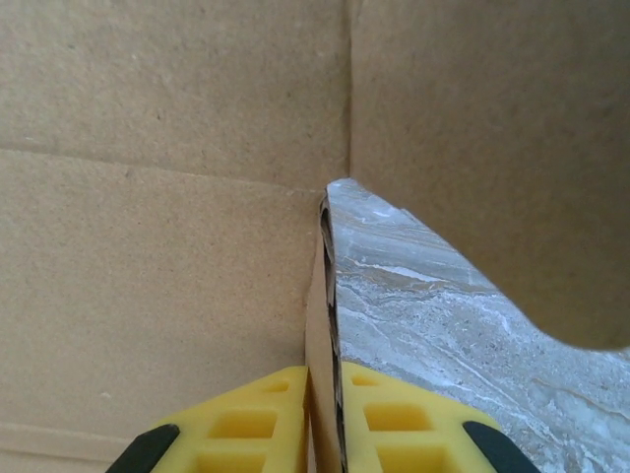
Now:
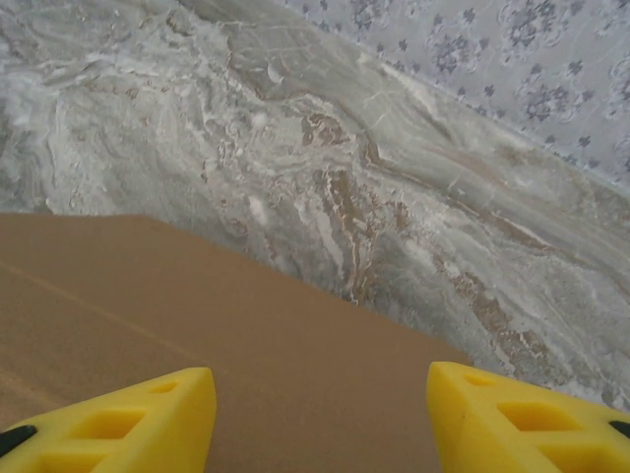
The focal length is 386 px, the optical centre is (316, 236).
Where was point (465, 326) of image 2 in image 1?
hidden
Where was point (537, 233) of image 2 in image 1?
[417, 269]
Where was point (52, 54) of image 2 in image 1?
out of view
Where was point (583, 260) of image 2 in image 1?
[479, 285]
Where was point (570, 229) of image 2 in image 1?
[452, 251]
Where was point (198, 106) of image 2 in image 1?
out of view
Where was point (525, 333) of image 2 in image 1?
hidden
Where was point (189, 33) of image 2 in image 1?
out of view
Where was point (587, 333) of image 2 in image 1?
[516, 382]
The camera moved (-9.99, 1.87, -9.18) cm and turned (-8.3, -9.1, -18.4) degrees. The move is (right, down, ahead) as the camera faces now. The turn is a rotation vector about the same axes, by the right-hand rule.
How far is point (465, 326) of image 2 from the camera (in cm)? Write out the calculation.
Same point in image 1: hidden, so can't triangulate
Depth by eye ≈ 33.0 cm
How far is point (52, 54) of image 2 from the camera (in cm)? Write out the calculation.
Same point in image 1: out of view, so can't triangulate
Depth by eye ≈ 42.8 cm
